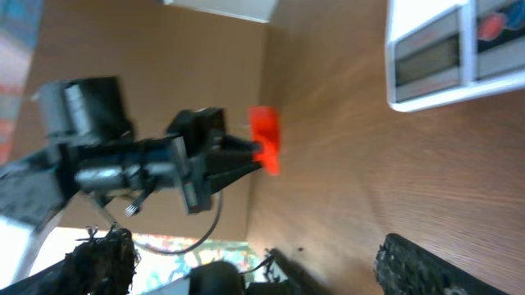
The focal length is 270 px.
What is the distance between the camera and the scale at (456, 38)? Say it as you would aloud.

Eighteen centimetres

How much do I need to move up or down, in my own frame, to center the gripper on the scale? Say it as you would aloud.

Up by six centimetres

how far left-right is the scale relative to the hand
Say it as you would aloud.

Right by thirteen centimetres

